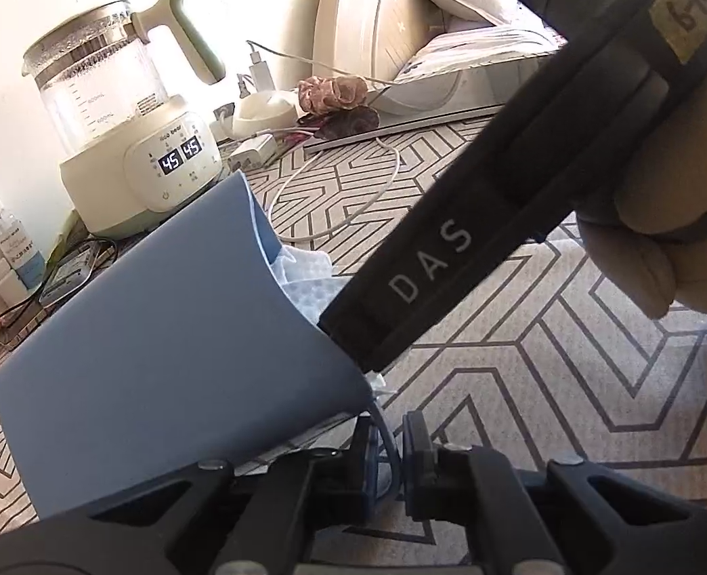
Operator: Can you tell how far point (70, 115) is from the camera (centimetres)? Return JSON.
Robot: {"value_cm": 42.1}
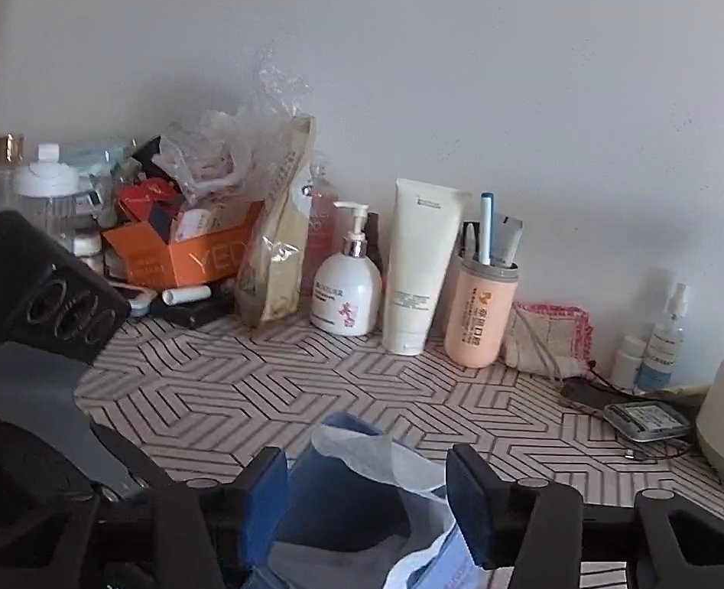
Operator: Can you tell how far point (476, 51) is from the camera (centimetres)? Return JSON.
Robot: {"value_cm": 63.2}
